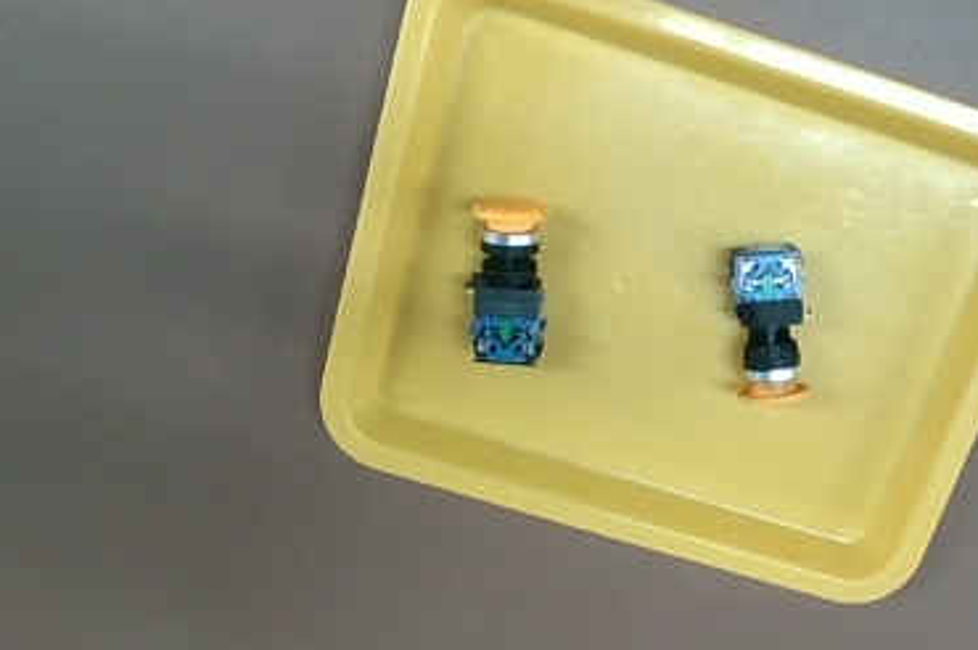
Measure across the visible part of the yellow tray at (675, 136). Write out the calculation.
True size ≈ 26.6 cm
Opposite edges: (601, 532), (762, 37)
Size in the image = √((762 - 601)² + (532 - 37)²) = 521 px
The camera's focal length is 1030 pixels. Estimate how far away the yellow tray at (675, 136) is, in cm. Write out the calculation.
Depth = focal length · true size / size in the image = 1030 · 26.6 / 521 = 52.6 cm
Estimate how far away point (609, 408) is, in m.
0.56
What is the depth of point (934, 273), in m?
0.53
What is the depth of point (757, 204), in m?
0.52
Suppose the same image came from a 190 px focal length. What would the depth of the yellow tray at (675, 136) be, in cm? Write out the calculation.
Depth = focal length · true size / size in the image = 190 · 26.6 / 521 = 9.7 cm
